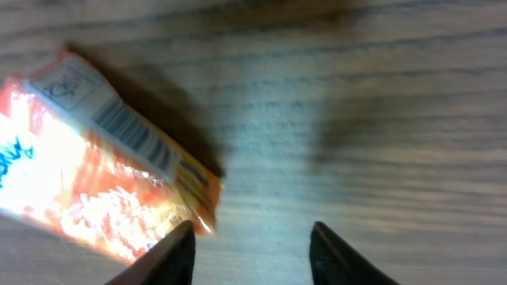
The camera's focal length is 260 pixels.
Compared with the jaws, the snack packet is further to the left in the image.
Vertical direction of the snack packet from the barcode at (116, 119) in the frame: down
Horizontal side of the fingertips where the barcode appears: left
